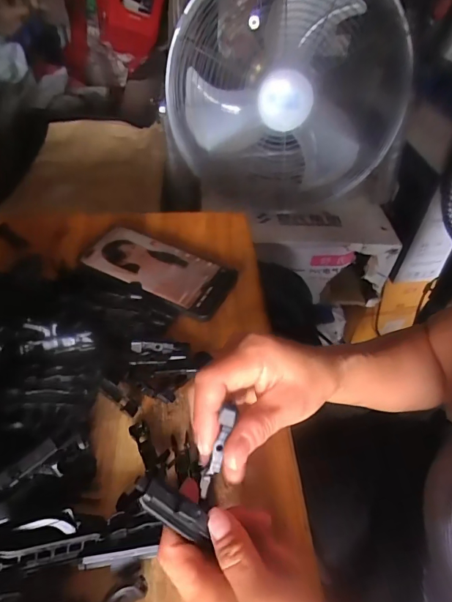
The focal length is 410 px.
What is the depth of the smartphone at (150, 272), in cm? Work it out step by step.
Edge pixels: (95, 241), (225, 299)
Actual span parallel to the image plane ≈ 15.3 cm
Apparent span = √((225 − 95)² + (299 − 241)²) = 142 px
Distance = focal length × actual span ÷ apparent span = 410 × 15.3 ÷ 142 = 44.2 cm
